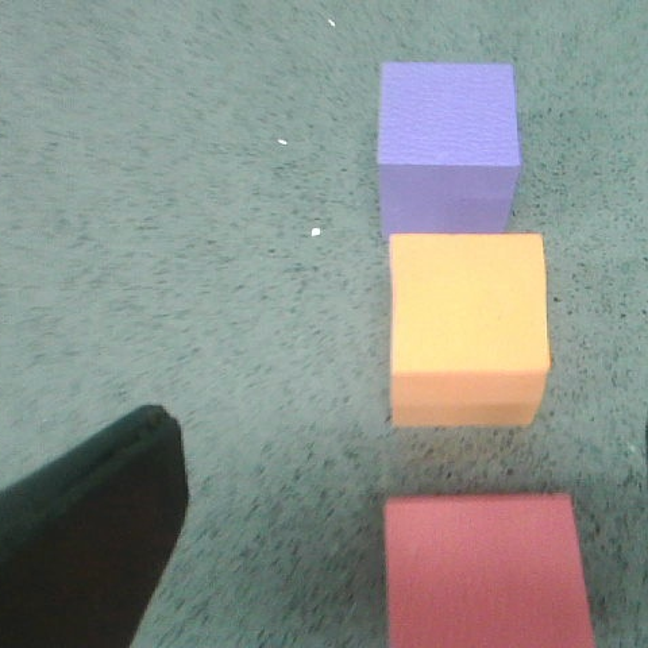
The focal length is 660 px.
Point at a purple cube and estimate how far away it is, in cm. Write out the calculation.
Position in the image: (448, 138)
Opposite edges: (378, 149), (519, 149)
Size in pixels = 519 - 378 = 141 px
Actual size ≈ 6.0 cm
Depth = focal length × actual size / size in pixels = 660 × 6.0 / 141 = 28.1 cm
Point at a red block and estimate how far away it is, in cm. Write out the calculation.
Position in the image: (485, 567)
Opposite edges: (387, 574), (581, 570)
Size in pixels = √((581 - 387)² + (574 - 570)²) = 194 px
Actual size ≈ 5.8 cm
Depth = focal length × actual size / size in pixels = 660 × 5.8 / 194 = 19.7 cm
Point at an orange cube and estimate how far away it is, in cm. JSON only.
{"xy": [470, 347], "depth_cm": 23.5}
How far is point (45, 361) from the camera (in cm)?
29.8
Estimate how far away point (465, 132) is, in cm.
28.6
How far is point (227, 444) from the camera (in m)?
0.280
